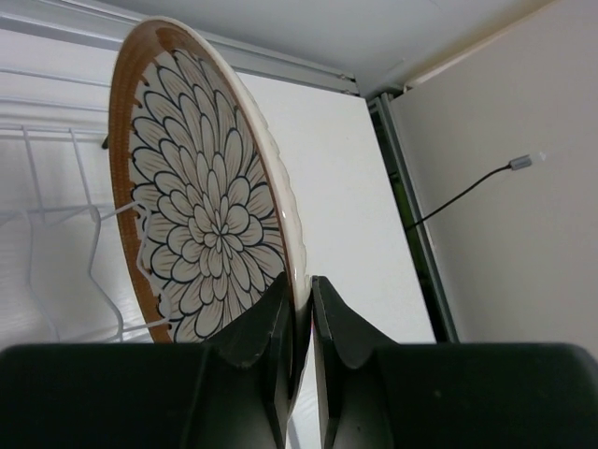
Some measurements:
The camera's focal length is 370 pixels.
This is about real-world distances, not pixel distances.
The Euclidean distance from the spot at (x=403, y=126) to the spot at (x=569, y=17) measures 13.3 inches.
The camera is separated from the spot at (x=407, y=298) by 23.2 inches.
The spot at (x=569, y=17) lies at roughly 23.9 inches from the camera.
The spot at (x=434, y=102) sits 30.8 inches from the camera.
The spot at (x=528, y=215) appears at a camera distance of 27.2 inches.
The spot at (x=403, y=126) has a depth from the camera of 33.0 inches.
